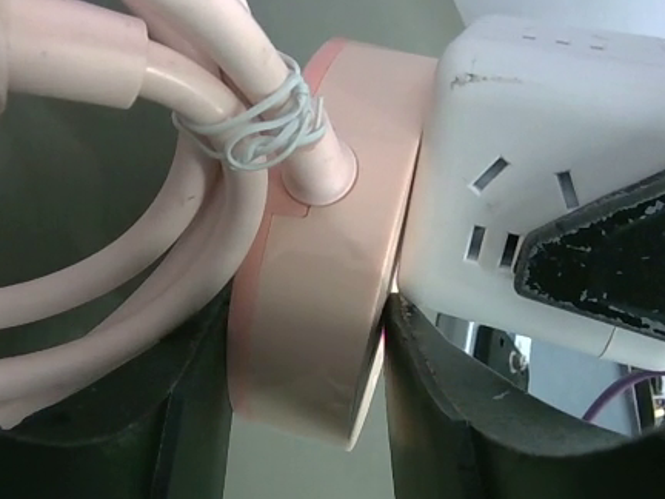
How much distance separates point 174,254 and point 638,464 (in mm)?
88

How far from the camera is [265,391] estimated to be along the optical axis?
124 mm

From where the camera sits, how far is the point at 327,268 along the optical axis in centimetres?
11.2

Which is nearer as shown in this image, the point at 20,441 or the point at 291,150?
the point at 20,441

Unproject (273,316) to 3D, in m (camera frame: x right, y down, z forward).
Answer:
(-0.011, 0.013, 0.116)

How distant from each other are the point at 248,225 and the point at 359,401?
0.05 m

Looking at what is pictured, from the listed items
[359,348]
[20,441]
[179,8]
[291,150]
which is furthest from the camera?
[359,348]

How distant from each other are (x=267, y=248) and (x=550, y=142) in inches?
2.11

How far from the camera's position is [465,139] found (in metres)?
0.11

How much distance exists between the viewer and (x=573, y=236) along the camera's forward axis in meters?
0.10

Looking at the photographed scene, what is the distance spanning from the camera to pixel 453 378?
9.3 cm

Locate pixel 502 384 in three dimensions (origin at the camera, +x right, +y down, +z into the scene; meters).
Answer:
(0.025, 0.020, 0.091)

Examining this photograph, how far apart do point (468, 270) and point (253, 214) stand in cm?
4.3

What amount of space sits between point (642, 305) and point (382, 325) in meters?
0.05

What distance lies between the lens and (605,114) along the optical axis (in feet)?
0.33

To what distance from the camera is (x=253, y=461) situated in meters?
0.19

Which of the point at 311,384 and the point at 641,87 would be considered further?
the point at 311,384

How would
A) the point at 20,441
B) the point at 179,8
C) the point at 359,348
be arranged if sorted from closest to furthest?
1. the point at 20,441
2. the point at 179,8
3. the point at 359,348

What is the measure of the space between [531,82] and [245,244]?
57mm

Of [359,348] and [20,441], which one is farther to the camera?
[359,348]

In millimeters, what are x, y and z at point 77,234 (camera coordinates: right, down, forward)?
(-61, -3, 140)

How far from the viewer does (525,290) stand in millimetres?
109

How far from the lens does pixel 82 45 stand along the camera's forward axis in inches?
2.71
